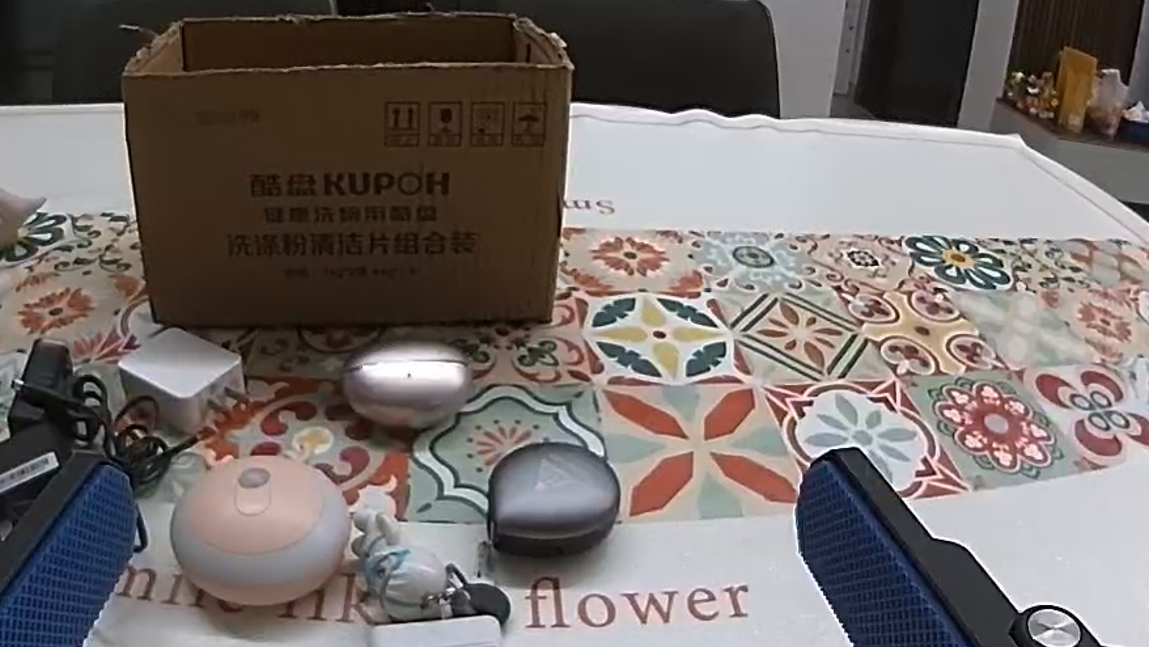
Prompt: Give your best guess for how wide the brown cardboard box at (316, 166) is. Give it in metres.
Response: 0.223 metres

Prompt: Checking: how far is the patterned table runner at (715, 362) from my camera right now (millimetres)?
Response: 424 millimetres

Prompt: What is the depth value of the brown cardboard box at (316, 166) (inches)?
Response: 15.7 inches

